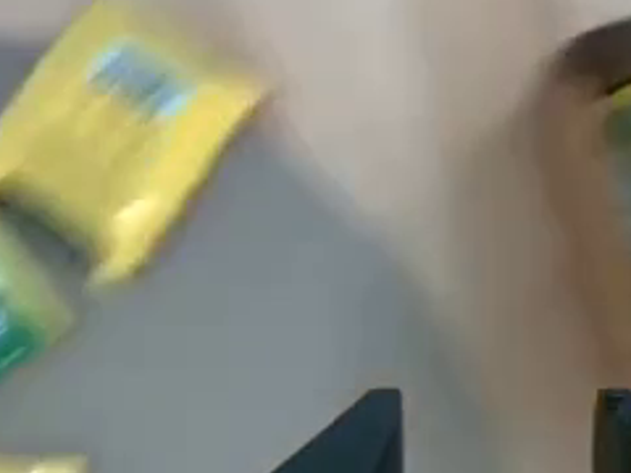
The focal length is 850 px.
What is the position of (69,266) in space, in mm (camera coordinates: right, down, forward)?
(-77, 10, 285)

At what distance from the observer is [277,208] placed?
0.28m

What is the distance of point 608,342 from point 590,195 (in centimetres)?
4.8

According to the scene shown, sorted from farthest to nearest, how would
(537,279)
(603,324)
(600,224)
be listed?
(537,279)
(603,324)
(600,224)

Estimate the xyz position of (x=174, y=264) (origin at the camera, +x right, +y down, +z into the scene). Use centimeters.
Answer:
(-4.3, 0.9, 28.1)

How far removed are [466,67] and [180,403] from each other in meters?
0.14

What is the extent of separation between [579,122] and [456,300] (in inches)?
2.88

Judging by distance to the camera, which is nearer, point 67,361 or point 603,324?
point 603,324

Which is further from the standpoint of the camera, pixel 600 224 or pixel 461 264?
pixel 461 264

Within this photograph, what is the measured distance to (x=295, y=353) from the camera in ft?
0.89

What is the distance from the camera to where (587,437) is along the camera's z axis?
25.7cm

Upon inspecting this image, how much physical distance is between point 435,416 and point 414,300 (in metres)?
0.04

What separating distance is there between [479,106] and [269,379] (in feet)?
0.36

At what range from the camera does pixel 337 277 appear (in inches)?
10.77

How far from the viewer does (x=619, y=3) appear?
0.27 metres

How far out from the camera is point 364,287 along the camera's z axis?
0.27 metres

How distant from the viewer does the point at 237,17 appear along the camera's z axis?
289 mm

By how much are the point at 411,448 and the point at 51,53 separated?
0.17 metres

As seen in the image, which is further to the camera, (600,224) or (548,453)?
(548,453)

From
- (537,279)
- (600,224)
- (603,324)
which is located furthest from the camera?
(537,279)

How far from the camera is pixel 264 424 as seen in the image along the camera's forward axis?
0.888 ft

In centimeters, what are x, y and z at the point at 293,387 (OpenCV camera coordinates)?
(-0.6, 4.8, 27.1)

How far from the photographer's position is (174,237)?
28.2 cm
